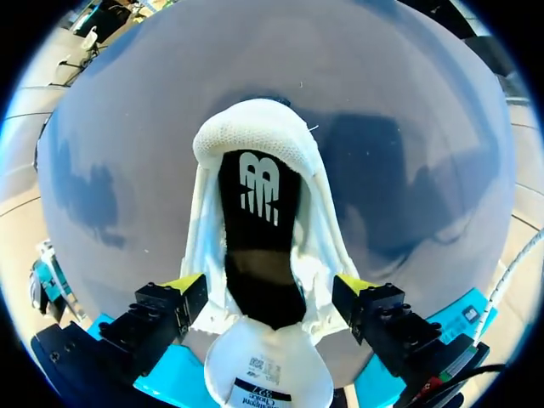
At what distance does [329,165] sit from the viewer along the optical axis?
165 millimetres

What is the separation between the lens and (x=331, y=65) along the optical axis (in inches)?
5.36

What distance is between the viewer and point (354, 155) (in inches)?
6.34

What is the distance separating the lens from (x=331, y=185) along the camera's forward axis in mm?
170

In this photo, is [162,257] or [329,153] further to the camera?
[162,257]

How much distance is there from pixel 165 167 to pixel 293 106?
5.99 inches

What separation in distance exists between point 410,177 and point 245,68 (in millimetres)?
219

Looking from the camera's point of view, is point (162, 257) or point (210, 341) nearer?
point (162, 257)

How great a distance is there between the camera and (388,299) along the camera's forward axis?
60 millimetres

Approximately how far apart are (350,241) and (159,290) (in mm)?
184

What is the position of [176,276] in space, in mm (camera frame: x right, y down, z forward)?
(-132, 96, 213)

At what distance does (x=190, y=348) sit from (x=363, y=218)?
0.41 m

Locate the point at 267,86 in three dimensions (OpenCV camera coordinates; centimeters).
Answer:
(-0.3, -12.0, 14.8)

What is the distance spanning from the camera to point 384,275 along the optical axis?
0.20m

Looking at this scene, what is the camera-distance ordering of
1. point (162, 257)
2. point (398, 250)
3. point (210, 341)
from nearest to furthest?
point (398, 250)
point (162, 257)
point (210, 341)

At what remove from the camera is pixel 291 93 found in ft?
0.49

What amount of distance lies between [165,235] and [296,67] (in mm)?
244

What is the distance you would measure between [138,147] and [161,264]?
0.16 metres

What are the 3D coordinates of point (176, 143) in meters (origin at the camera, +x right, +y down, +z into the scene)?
(-0.103, -0.071, 0.167)

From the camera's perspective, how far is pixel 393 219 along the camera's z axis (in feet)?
0.57

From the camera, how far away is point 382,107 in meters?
0.14

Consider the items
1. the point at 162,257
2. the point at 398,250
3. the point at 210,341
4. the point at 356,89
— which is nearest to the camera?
the point at 356,89
